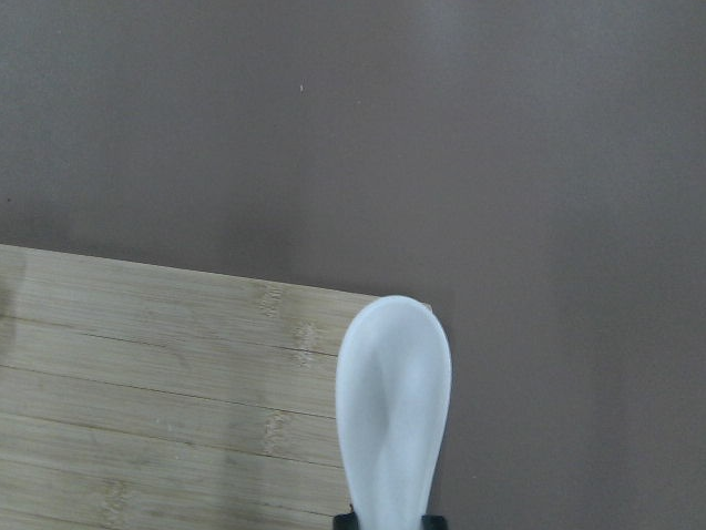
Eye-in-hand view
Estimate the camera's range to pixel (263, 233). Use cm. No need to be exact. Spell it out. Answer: Twenty-nine centimetres.
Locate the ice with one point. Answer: Not in this picture.
